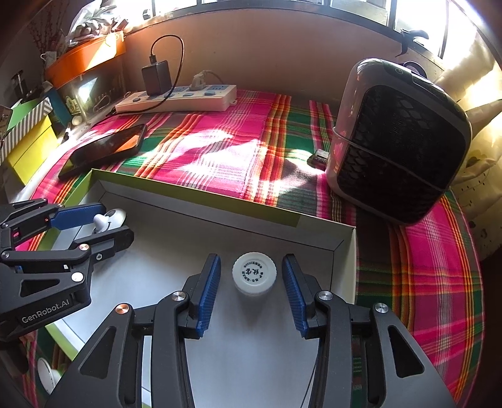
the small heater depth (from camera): 0.10m
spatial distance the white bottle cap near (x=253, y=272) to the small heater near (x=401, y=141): 0.14m
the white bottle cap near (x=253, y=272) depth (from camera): 0.11m
